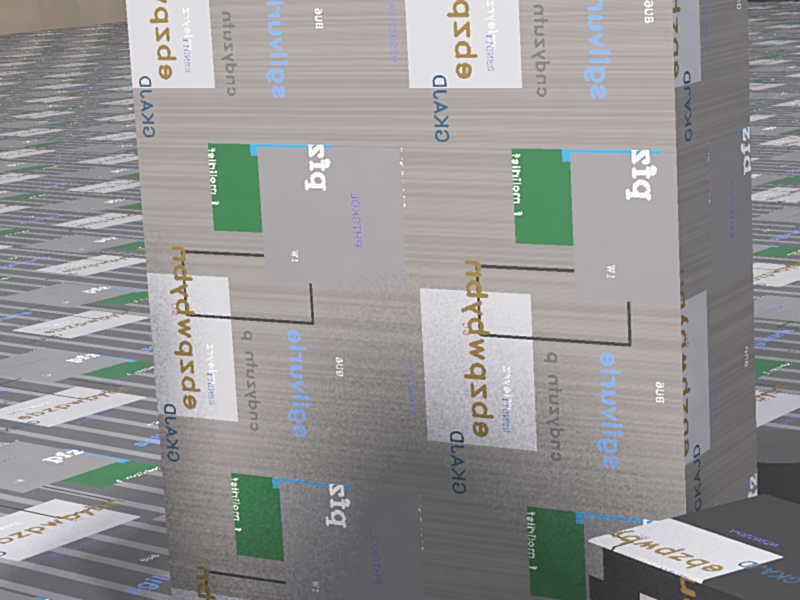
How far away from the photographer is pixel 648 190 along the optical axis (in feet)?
1.94

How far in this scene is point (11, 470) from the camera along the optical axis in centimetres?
97.7

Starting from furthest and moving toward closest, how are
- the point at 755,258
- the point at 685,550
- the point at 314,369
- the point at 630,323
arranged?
the point at 755,258 → the point at 314,369 → the point at 630,323 → the point at 685,550

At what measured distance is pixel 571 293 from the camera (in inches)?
24.03

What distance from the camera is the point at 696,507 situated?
612mm

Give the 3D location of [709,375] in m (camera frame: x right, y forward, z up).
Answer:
(0.092, 0.615, -0.022)

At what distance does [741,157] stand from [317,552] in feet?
0.61

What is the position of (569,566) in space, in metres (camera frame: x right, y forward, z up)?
(0.051, 0.628, -0.081)

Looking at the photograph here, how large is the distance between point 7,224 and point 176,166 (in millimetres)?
1119

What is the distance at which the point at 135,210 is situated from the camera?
5.922 ft

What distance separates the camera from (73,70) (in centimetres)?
346.5

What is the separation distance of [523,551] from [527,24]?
0.526ft

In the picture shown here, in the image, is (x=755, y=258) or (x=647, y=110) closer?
(x=647, y=110)

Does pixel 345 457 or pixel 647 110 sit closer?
pixel 647 110

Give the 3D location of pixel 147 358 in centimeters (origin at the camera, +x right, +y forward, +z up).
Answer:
(-14.7, 120.6, -3.4)

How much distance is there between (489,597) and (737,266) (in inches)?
5.03

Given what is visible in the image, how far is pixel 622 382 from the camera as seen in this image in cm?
60.7

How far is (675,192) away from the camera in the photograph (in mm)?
587

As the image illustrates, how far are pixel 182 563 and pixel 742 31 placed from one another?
25.8 cm

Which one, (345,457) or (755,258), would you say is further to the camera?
(755,258)

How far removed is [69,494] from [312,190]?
330 mm

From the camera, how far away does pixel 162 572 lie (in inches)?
32.08

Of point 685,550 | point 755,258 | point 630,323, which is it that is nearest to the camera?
point 685,550
